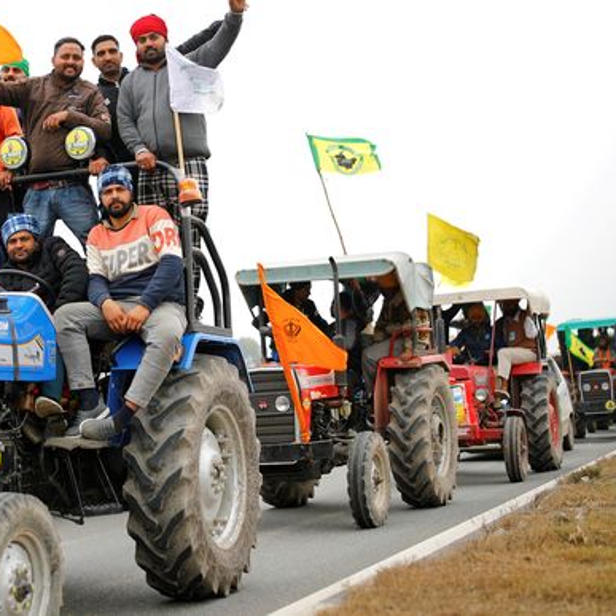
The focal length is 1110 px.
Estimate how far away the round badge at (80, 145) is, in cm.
762.9
